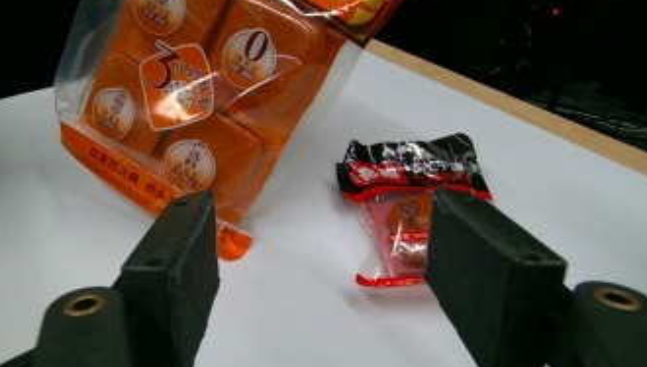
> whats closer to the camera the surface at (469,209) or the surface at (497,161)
surface at (469,209)
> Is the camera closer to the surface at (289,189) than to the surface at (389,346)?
Nope
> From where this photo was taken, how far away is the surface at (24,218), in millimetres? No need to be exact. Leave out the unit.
305
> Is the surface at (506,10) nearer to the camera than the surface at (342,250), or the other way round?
surface at (342,250)
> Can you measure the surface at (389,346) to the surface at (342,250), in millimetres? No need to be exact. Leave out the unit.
75
